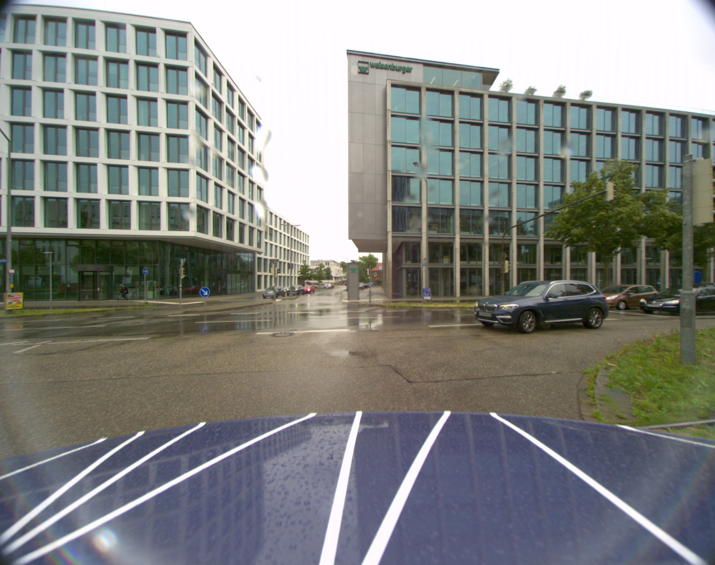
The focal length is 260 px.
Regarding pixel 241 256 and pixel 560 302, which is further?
pixel 241 256

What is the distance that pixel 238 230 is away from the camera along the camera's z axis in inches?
1359

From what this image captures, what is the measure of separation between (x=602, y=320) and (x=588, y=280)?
116 feet

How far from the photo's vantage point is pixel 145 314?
15300mm

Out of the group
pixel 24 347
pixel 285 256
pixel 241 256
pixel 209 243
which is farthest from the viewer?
pixel 285 256

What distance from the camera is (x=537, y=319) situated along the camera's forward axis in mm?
8139

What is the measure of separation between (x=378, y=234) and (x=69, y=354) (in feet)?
86.8

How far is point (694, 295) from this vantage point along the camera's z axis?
422cm

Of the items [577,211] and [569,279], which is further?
[569,279]

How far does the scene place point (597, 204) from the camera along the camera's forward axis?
19563 millimetres

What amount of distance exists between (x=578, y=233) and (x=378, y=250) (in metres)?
25.5

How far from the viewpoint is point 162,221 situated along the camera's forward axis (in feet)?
85.2

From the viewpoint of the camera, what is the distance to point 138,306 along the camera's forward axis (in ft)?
74.6

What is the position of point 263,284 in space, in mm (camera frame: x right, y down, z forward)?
(-18879, 416, 52423)

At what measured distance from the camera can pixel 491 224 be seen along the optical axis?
102ft

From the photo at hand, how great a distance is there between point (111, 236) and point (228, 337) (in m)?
26.8

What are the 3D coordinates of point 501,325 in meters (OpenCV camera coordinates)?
(4.77, 1.43, 8.64)

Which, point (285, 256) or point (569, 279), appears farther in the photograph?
point (285, 256)

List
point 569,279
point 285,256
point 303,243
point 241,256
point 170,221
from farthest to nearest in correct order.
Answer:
point 303,243, point 285,256, point 241,256, point 569,279, point 170,221

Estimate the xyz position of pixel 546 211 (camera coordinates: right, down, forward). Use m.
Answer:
(23.48, -8.81, 32.31)

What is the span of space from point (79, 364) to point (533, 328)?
11.7 metres

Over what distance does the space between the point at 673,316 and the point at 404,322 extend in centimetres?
1352

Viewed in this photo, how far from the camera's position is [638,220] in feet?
58.6
